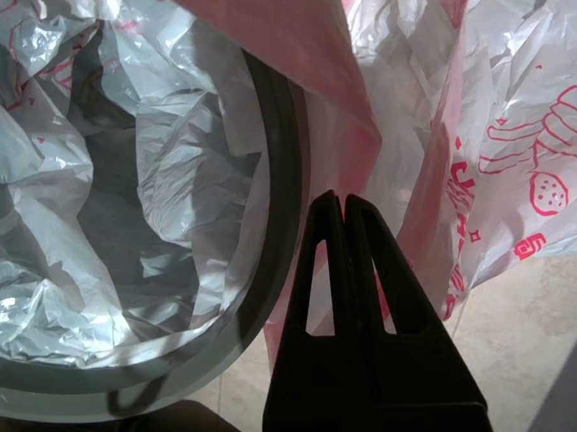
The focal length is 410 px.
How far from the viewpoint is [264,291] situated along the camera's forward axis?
16.7cm

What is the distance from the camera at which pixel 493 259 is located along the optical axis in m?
0.222

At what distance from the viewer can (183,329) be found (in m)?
0.194

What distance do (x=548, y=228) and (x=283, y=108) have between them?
0.174m

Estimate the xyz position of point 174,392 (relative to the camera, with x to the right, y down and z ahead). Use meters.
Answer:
(-0.050, 0.078, 0.185)

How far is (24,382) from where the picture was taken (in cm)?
19.9

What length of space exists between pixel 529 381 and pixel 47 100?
66.2cm

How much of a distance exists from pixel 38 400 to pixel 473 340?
51.4cm

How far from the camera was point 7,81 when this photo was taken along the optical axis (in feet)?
0.753

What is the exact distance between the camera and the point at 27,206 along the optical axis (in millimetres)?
211

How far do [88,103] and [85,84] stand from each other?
0.011m

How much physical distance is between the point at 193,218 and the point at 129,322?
60mm

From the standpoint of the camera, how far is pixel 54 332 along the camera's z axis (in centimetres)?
20.4

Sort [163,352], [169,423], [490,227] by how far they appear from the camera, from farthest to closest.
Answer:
[169,423] > [490,227] > [163,352]

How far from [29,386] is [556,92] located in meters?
0.363

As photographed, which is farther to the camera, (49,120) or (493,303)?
(493,303)

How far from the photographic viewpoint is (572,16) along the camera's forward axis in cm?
30.0

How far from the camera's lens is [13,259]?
0.206 meters

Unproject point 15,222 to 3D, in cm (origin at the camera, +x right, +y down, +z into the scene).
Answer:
(-13.2, 0.3, 20.8)

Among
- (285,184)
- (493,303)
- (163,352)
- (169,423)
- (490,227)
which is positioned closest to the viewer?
(285,184)

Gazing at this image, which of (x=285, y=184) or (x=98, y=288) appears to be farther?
(x=98, y=288)

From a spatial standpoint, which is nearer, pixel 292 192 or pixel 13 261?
pixel 292 192

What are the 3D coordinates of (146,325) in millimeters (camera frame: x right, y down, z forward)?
(-67, 52, 201)
